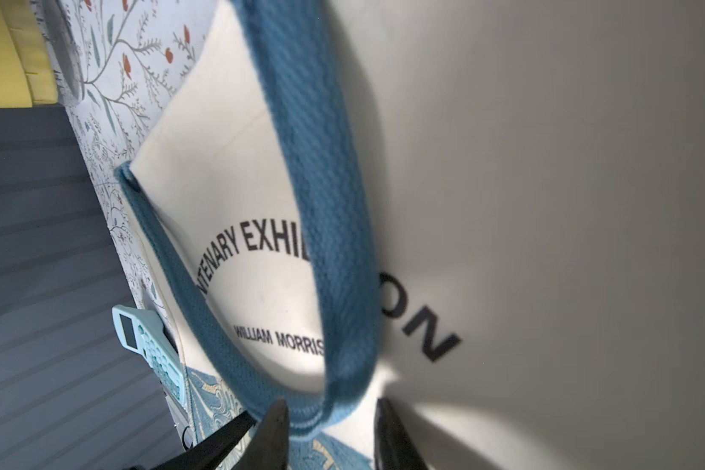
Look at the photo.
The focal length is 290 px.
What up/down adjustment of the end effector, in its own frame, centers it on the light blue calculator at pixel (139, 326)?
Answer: down: 181 mm
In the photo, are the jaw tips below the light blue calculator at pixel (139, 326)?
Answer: yes
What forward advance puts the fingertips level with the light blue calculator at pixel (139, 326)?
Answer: 251 mm
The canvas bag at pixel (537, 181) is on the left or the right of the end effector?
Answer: right
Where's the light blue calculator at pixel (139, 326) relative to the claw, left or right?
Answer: left
